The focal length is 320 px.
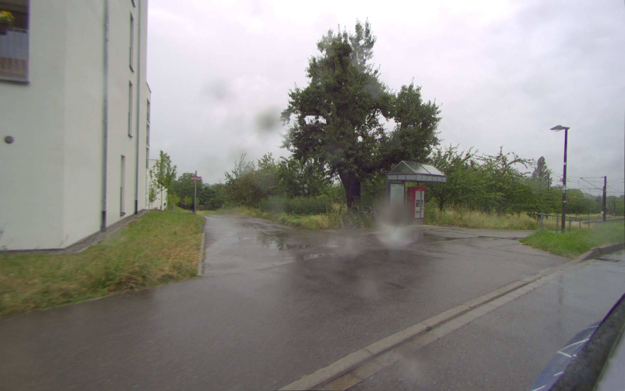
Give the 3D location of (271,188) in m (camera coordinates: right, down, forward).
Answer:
(-3.90, -0.34, 33.92)

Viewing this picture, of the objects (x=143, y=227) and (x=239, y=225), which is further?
(x=239, y=225)

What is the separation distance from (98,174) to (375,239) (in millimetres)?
8559

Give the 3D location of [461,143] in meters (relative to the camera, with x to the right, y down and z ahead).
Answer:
(11.80, -3.60, 24.92)

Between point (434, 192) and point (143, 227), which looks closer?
point (143, 227)

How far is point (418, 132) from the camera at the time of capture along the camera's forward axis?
1535 centimetres

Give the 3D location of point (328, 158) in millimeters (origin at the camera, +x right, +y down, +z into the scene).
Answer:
(963, -1526, 15261)

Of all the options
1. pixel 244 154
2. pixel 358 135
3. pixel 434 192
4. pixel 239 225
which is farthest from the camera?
pixel 244 154

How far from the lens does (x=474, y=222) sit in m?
17.4

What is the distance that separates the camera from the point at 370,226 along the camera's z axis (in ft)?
47.4

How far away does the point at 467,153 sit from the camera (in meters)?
25.9

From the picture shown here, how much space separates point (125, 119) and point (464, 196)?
67.5 feet

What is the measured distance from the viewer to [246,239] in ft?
29.9

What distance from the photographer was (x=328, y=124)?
15.3m

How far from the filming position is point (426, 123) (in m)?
16.3

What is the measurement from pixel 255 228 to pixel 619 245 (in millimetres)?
11125

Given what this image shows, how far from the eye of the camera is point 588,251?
8024mm

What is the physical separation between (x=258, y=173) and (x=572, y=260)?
97.0 ft

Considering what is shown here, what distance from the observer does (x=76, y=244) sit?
7.78 metres

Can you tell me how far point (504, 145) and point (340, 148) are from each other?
20.7m

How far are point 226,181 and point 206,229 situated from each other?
33924mm

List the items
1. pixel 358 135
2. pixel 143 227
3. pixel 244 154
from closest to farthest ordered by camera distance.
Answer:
pixel 143 227, pixel 358 135, pixel 244 154
